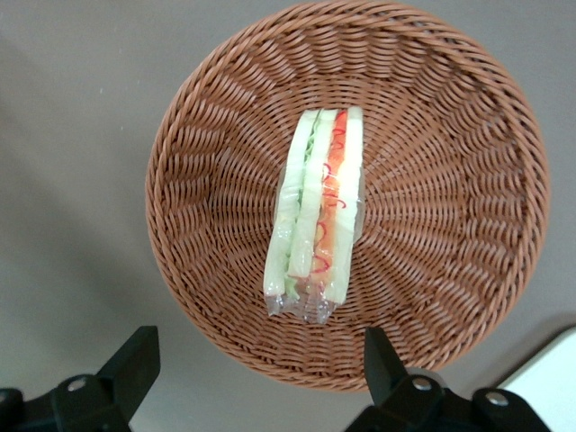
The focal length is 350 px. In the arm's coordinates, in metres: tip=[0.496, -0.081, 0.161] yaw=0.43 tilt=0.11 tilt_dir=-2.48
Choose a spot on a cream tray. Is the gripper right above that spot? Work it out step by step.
Cream tray: pixel (551, 377)
Spot straight below the gripper: (273, 306)
Offset right in the picture ~ 0.236 m
Offset up in the picture ~ -0.125 m
Picture right, in the arm's axes = (cos(yaw), sin(yaw)) = (cos(0.43), sin(0.43)) = (0.909, 0.417)
Picture up, in the arm's axes = (-sin(yaw), cos(yaw)) = (-0.417, 0.909)
Move = offset right * picture right + offset up * picture up = 0.236 * (0.909, 0.417) + (-0.125) * (-0.417, 0.909) = (0.267, -0.015) m
Goal = tip + move = (0.496, -0.081) + (0.267, -0.015) = (0.763, -0.096) m
Length of the move = sqrt(0.267**2 + (-0.015)**2) = 0.267 m
Lined up (within 0.02 m)? 0.267 >= 0.02, so no
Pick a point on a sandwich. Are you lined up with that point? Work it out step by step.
Sandwich: pixel (315, 216)
Spot straight below the gripper: (273, 306)
Offset right in the picture ~ 0.022 m
Offset up in the picture ~ 0.045 m
Picture right, in the arm's axes = (cos(yaw), sin(yaw)) = (cos(0.43), sin(0.43)) = (0.909, 0.417)
Picture up, in the arm's axes = (-sin(yaw), cos(yaw)) = (-0.417, 0.909)
Move = offset right * picture right + offset up * picture up = 0.022 * (0.909, 0.417) + 0.045 * (-0.417, 0.909) = (0.001, 0.050) m
Goal = tip + move = (0.496, -0.081) + (0.001, 0.050) = (0.497, -0.031) m
Length of the move = sqrt(0.001**2 + 0.050**2) = 0.050 m
Lined up (within 0.02 m)? 0.050 >= 0.02, so no
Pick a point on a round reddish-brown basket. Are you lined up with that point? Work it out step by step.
Round reddish-brown basket: pixel (431, 225)
Spot straight below the gripper: (273, 306)
Offset right in the picture ~ 0.115 m
Offset up in the picture ~ 0.022 m
Picture right, in the arm's axes = (cos(yaw), sin(yaw)) = (cos(0.43), sin(0.43)) = (0.909, 0.417)
Picture up, in the arm's axes = (-sin(yaw), cos(yaw)) = (-0.417, 0.909)
Move = offset right * picture right + offset up * picture up = 0.115 * (0.909, 0.417) + 0.022 * (-0.417, 0.909) = (0.095, 0.068) m
Goal = tip + move = (0.496, -0.081) + (0.095, 0.068) = (0.591, -0.013) m
Length of the move = sqrt(0.095**2 + 0.068**2) = 0.117 m
Lined up (within 0.02 m)? 0.117 >= 0.02, so no
